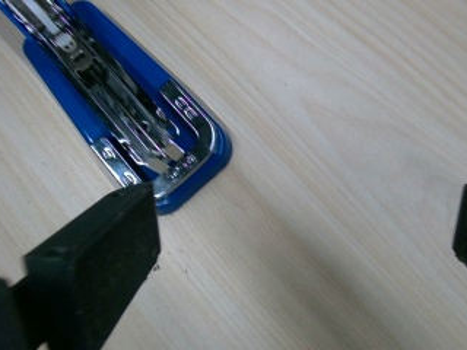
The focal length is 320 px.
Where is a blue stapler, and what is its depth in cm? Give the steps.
Location: (155, 136)
Opposite edges: (70, 117), (145, 53)
Apparent size = sqrt((145 - 70)^2 + (117 - 53)^2) = 99 px
True size: about 5.2 cm
Depth = focal length * true size / apparent size = 320 * 5.2 / 99 = 16.8 cm
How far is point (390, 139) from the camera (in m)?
0.166
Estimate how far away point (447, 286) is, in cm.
14.8
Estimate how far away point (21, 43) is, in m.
0.191
